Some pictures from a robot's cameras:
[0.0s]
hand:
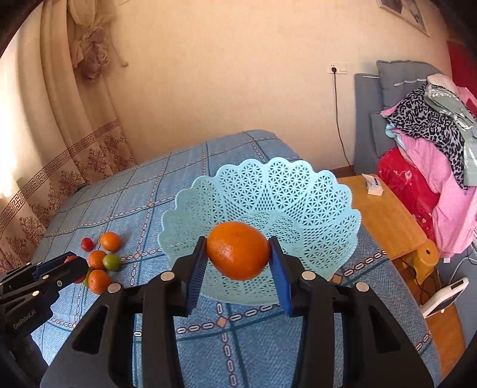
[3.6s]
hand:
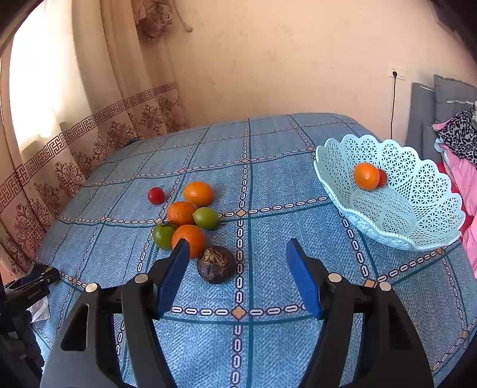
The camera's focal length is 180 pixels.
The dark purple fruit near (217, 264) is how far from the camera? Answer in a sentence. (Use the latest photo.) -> Looking through the camera, the dark purple fruit near (217, 264) is about 16.6 centimetres away.
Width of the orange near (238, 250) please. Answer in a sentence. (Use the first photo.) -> The real-world width of the orange near (238, 250) is close to 4.0 centimetres.
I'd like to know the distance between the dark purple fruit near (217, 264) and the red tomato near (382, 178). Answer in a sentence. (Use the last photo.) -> The vector from the dark purple fruit near (217, 264) to the red tomato near (382, 178) has a length of 24.3 centimetres.
